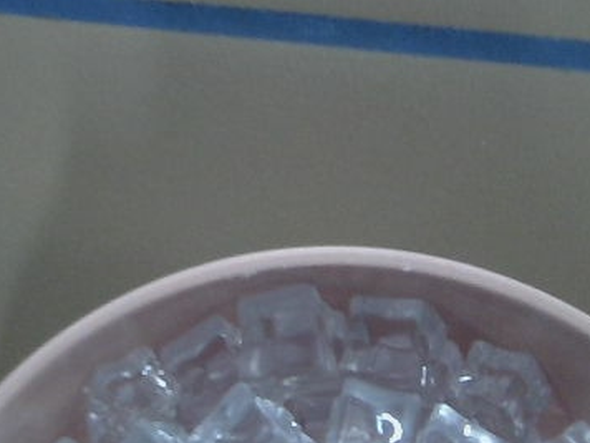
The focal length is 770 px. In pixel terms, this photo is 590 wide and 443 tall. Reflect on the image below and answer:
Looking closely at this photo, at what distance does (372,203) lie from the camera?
0.844ft

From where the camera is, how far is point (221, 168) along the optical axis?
0.254m

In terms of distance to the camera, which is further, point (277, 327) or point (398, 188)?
point (398, 188)

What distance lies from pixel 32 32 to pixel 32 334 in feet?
0.334

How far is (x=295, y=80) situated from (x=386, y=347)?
0.314ft

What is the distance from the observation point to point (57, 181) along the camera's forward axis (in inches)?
9.94

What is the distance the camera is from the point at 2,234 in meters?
0.252

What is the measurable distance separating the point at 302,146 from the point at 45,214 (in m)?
0.089

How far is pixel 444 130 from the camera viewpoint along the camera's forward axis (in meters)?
0.257

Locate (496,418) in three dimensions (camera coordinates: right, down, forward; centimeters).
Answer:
(5.3, 5.2, 21.0)

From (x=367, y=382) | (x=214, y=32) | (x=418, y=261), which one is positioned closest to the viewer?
(x=418, y=261)

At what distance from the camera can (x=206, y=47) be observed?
0.252m

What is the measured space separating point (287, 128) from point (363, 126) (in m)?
0.025

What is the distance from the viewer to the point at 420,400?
20.5cm

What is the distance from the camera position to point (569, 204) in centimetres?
26.0

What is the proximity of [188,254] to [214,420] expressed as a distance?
69mm

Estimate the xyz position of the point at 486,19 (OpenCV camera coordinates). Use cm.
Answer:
(6.3, -6.7, 25.6)

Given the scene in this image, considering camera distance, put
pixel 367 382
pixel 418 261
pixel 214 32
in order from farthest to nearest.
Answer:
pixel 214 32 → pixel 367 382 → pixel 418 261

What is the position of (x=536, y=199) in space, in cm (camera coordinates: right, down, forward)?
(7.9, -0.7, 25.9)

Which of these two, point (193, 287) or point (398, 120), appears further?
point (398, 120)

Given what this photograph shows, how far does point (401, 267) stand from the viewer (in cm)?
15.7
